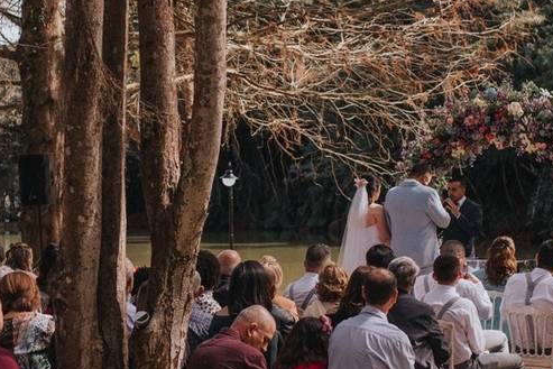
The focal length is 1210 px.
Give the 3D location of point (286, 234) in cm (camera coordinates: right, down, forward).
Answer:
(39, 199, 4758)

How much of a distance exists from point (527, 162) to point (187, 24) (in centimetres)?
2417

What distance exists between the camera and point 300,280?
8.93 meters

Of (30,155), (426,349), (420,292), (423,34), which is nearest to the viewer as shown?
(426,349)

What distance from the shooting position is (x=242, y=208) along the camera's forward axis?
49.5m

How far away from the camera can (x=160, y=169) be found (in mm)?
6383

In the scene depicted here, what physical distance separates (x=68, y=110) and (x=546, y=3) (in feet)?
98.0

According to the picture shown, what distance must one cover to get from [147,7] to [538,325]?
4.48 m

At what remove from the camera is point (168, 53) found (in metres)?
6.34

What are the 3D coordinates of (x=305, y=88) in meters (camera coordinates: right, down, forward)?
(0.33, -1.11, 13.99)

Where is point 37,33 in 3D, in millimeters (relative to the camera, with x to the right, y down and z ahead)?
(-2460, -1562, 12328)

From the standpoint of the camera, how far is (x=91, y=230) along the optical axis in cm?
608

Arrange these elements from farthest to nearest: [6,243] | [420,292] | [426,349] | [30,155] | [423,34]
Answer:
[6,243], [423,34], [30,155], [420,292], [426,349]

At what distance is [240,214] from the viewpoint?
1964 inches

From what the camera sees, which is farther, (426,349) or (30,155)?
(30,155)

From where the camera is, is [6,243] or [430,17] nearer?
[430,17]

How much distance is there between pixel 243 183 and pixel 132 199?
30.9ft

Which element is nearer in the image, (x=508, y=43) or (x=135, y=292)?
(x=135, y=292)

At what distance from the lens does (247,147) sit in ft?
155

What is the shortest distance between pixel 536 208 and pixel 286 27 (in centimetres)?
2246

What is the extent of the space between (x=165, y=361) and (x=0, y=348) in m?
1.01

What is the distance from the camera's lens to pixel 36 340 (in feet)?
20.6

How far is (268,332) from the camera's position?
20.2 ft
